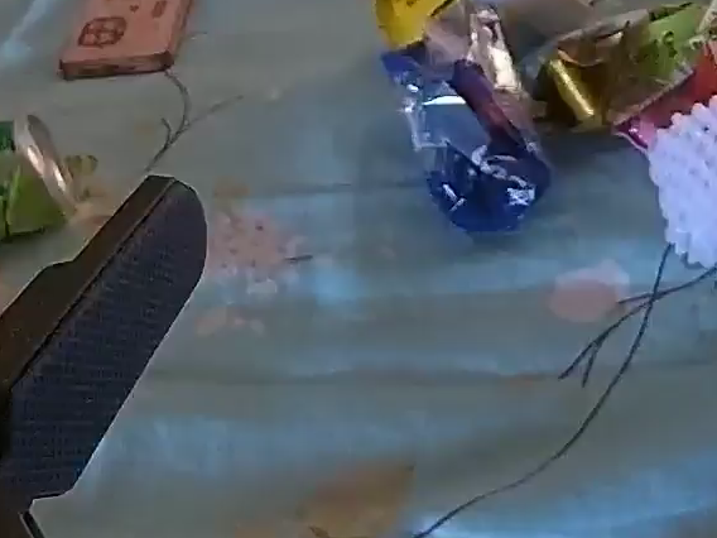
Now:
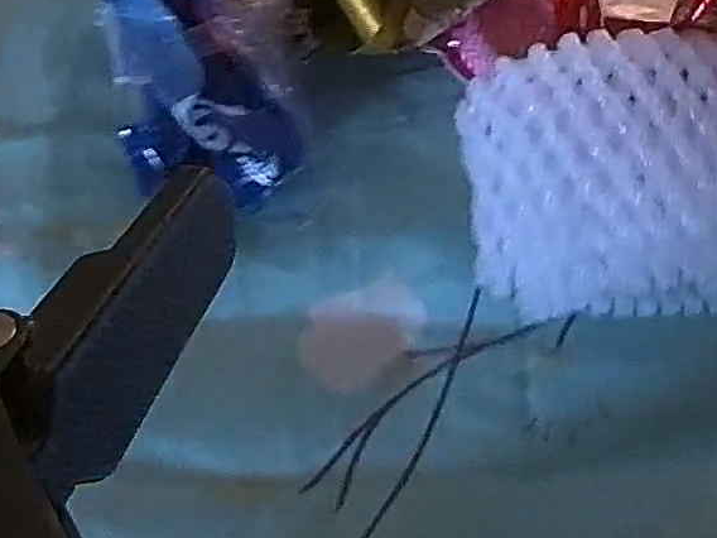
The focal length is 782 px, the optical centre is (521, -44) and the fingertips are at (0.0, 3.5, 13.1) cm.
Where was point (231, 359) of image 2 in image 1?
[505, 311]
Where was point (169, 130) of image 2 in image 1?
[462, 172]
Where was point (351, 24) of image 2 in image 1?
[572, 111]
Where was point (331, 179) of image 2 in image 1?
[557, 211]
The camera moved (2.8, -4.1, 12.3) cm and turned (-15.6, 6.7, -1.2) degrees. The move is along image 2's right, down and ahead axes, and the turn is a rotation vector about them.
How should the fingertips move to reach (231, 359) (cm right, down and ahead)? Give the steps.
In image 1: (505, 311)
Lens distortion: too large to triangulate
Estimated depth ≈ 15.3 cm
Right of the camera ≈ -6.6 cm
Down from the camera ≈ 9.2 cm
Offset = (right, down, depth) - fingertips = (-6.6, 9.2, 15.3) - (0.0, 3.5, 13.1) = (-6.6, 5.7, 2.2) cm
Between the fingers? no
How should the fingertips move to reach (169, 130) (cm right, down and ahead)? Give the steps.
In image 1: (462, 172)
Lens distortion: too large to triangulate
Estimated depth ≈ 17.3 cm
Right of the camera ≈ -8.5 cm
Down from the camera ≈ 4.2 cm
Offset = (right, down, depth) - fingertips = (-8.5, 4.2, 17.3) - (0.0, 3.5, 13.1) = (-8.5, 0.7, 4.2) cm
Between the fingers? no
